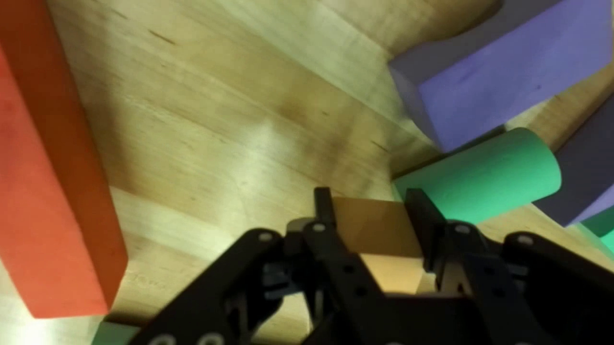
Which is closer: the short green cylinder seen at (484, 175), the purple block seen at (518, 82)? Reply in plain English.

Should be the purple block.

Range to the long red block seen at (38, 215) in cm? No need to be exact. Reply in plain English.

I'd say 15 cm.

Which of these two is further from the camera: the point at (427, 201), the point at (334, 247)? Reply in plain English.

Farther: the point at (427, 201)

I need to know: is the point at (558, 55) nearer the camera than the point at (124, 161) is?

yes

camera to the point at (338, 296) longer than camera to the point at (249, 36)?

no

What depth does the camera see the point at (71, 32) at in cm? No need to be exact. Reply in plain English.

Approximately 15 cm.

